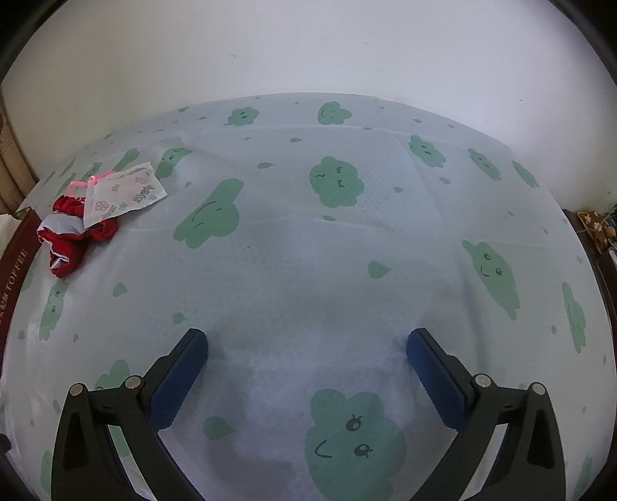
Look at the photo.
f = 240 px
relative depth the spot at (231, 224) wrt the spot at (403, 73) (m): -0.099
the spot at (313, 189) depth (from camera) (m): 0.180
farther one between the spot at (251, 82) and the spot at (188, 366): spot at (251, 82)
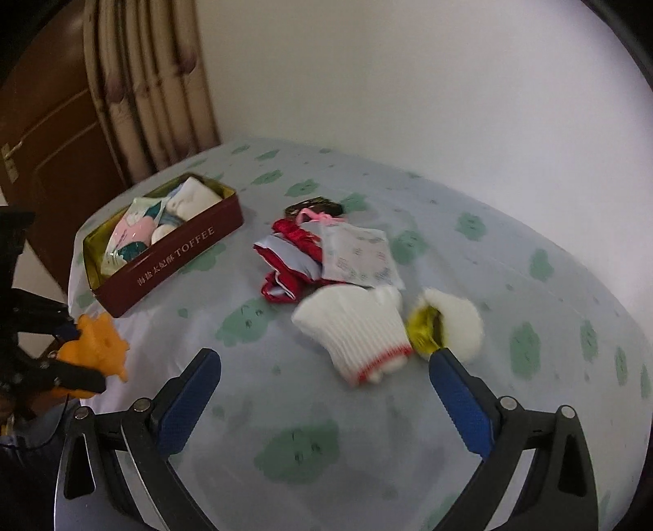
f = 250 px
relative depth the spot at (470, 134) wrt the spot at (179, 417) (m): 0.238
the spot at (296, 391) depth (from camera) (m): 0.186
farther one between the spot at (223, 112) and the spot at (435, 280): spot at (223, 112)
